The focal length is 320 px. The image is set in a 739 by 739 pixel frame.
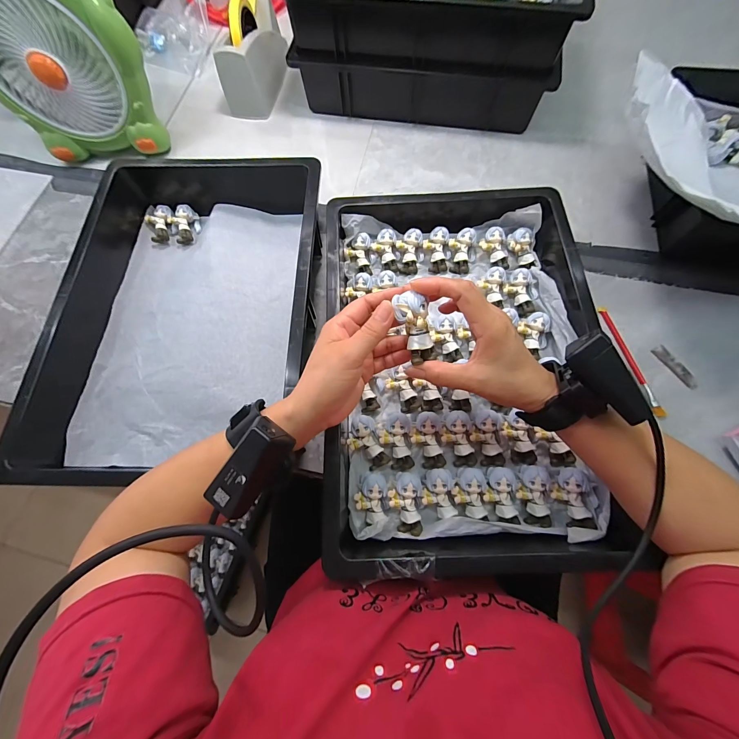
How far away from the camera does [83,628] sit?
0.209 metres

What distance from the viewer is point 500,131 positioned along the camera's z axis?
58.0 cm

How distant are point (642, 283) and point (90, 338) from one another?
792mm

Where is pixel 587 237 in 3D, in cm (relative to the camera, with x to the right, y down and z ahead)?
(35.3, -21.3, 51.3)

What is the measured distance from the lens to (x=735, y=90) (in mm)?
590

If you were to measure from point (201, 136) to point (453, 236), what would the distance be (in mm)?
550

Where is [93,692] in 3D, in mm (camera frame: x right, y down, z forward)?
(-157, 183, 180)

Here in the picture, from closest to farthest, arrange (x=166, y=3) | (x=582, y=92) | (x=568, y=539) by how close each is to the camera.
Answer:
(x=568, y=539), (x=582, y=92), (x=166, y=3)

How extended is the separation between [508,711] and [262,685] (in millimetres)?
159

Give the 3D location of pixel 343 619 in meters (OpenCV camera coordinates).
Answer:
(-0.021, 0.206, 0.262)

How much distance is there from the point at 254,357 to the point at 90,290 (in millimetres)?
237

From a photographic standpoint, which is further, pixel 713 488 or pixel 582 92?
pixel 582 92

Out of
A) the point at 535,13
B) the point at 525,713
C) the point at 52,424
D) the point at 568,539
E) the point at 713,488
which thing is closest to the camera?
the point at 525,713

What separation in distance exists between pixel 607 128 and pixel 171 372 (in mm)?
829

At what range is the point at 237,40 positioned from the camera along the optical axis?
0.548 meters

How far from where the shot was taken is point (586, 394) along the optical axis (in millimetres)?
243

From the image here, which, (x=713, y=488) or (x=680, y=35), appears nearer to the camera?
(x=713, y=488)

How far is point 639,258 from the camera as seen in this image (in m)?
0.493

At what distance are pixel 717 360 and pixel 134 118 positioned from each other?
0.969m

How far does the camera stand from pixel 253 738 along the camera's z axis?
0.181 meters

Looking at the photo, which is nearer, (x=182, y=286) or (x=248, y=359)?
(x=248, y=359)

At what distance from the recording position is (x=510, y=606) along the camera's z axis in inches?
10.81

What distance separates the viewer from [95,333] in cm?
44.0
